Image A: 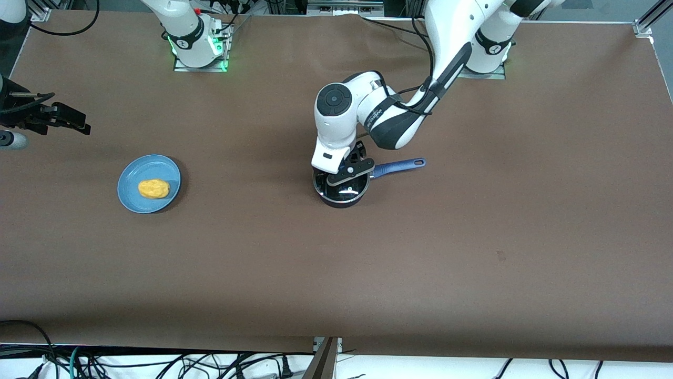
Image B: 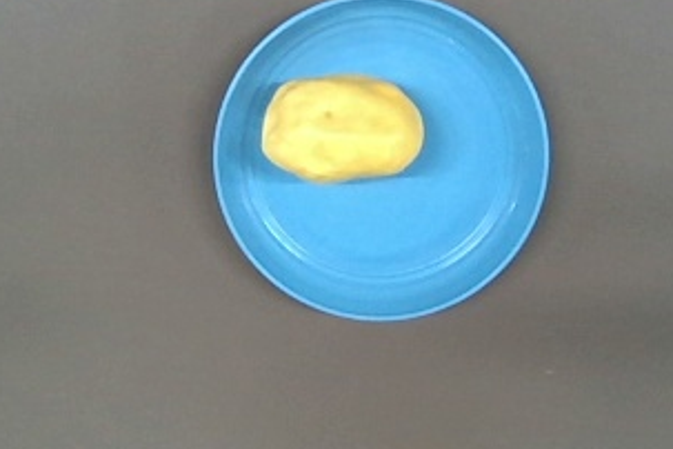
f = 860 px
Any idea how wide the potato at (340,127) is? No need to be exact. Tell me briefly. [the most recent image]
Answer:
Something like 6 cm.
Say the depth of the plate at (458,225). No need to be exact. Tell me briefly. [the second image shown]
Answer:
That's 54 cm.
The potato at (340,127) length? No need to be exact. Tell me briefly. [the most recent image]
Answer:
Around 9 cm, longest side.
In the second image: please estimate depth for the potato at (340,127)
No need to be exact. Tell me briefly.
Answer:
Depth: 47 cm.
